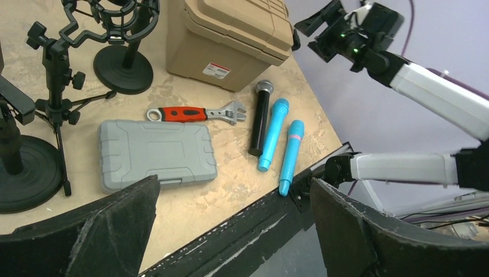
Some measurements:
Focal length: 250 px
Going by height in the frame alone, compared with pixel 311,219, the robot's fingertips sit higher.
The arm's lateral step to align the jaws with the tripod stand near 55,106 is 0.253 metres to the left.
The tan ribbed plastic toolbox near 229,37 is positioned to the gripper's left.
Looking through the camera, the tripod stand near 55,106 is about 0.331 metres away.
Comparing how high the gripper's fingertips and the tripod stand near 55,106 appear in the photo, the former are lower.
